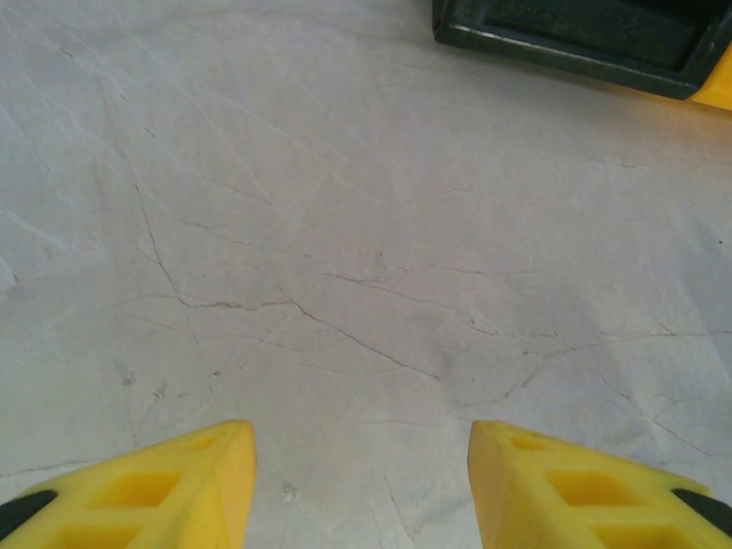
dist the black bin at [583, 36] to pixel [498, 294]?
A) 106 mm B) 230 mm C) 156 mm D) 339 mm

A

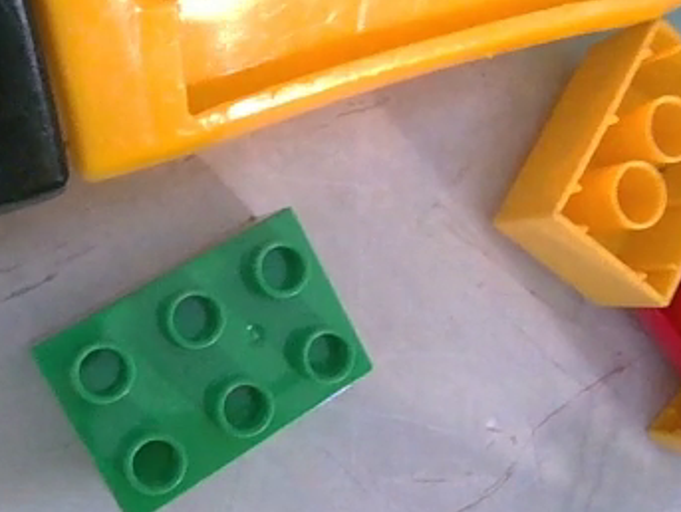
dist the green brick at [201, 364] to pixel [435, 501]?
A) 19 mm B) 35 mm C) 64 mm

C

